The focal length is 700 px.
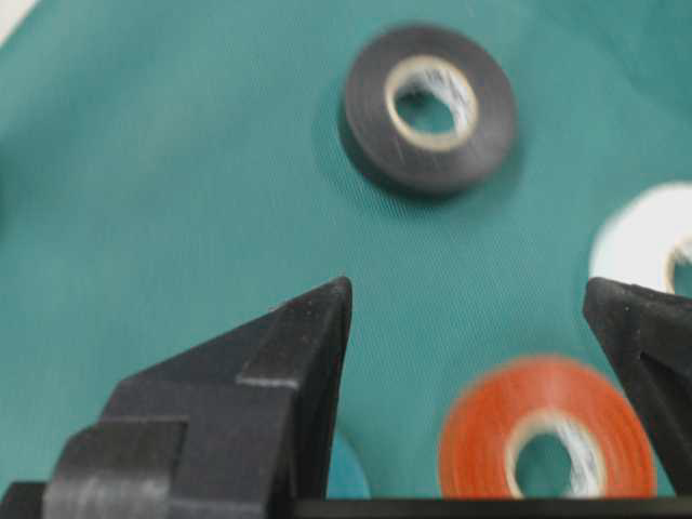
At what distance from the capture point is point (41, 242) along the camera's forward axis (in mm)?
257

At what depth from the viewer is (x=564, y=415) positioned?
0.824 ft

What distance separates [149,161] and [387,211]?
0.095m

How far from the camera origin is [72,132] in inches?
10.62

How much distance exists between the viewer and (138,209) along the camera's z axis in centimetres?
26.6

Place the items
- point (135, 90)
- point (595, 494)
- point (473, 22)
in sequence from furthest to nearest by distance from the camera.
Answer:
point (473, 22), point (135, 90), point (595, 494)

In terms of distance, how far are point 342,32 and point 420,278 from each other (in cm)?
11.2

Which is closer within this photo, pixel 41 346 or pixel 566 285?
pixel 41 346

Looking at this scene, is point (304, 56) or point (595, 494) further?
point (304, 56)

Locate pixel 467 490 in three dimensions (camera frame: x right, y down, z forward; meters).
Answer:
(0.043, 0.075, 0.239)

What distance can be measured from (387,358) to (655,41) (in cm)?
20.2

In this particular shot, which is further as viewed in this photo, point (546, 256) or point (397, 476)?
point (546, 256)

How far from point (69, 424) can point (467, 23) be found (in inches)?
9.16

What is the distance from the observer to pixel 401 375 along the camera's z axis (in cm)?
26.5

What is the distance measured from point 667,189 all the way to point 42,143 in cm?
24.7

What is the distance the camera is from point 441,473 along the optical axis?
25.4 centimetres

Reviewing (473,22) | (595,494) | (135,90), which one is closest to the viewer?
(595,494)

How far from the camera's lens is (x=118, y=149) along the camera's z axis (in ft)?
0.888

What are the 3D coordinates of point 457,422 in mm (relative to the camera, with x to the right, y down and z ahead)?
(41, 54, 249)

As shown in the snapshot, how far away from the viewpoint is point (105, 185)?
0.266 m

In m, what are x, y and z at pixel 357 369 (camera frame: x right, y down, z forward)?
(0.006, 0.037, 0.264)

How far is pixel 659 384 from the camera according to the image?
14.0cm

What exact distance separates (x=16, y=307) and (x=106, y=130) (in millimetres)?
75
